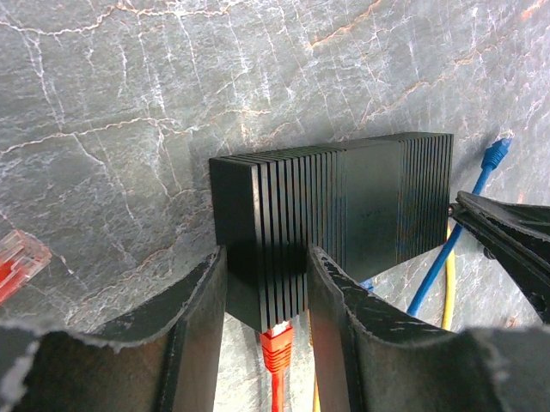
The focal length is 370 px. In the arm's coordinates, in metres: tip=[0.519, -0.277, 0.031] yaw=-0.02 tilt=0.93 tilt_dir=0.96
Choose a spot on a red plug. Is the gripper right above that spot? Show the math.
Red plug: pixel (277, 339)
Where the gripper would land: (266, 253)
Offset right in the picture ~ 0.010 m
Offset up in the picture ~ -0.043 m
Picture right, in the arm's axes = (cos(yaw), sin(yaw)) = (cos(-0.02), sin(-0.02)) = (1.000, -0.020)
Picture up, in the arm's axes = (-sin(yaw), cos(yaw)) = (0.020, 1.000)
Move = offset right * picture right + offset up * picture up = 0.010 * (1.000, -0.020) + (-0.043) * (0.020, 1.000) = (0.009, -0.043) m
Goal = tip + move = (0.519, -0.277) + (0.009, -0.043) = (0.528, -0.320) m
Length of the move = sqrt(0.009**2 + (-0.043)**2) = 0.044 m
Lined up (within 0.02 m)? 0.044 >= 0.02, so no
